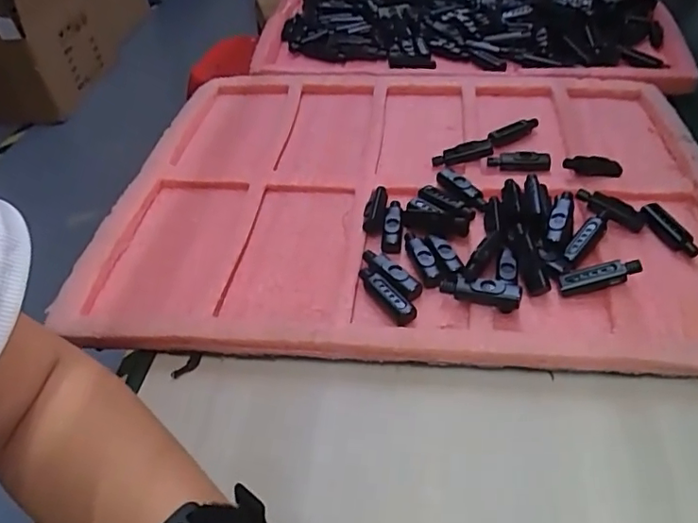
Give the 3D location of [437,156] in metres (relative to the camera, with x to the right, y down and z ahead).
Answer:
(0.082, -0.098, 0.517)

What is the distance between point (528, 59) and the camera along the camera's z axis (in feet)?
2.10

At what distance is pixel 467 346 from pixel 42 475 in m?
0.24

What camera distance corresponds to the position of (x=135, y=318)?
0.40 meters

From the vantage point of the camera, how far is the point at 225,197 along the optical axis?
516 mm

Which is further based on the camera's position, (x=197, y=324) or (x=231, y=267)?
(x=231, y=267)

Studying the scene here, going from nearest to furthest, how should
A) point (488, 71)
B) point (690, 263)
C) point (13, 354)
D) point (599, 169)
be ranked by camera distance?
1. point (13, 354)
2. point (690, 263)
3. point (599, 169)
4. point (488, 71)

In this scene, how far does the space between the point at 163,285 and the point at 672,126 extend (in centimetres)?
48.5

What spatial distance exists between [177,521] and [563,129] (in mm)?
485

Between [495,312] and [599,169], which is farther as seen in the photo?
[599,169]

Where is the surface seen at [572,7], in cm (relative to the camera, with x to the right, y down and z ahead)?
(28.7, -32.7, 70.6)

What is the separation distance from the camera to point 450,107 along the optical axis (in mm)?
599

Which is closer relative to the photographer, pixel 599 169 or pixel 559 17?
pixel 599 169

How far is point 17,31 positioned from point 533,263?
6.737 ft

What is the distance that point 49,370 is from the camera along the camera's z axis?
31.0cm

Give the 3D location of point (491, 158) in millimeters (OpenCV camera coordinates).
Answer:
(129, -94, 504)

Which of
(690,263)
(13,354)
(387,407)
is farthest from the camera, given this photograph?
(690,263)

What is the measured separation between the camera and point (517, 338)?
0.36 m

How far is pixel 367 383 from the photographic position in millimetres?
376

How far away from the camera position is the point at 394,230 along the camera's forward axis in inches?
17.71

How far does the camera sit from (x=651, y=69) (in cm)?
61.1

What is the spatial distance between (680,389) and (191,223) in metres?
0.39

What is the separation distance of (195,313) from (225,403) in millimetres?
67
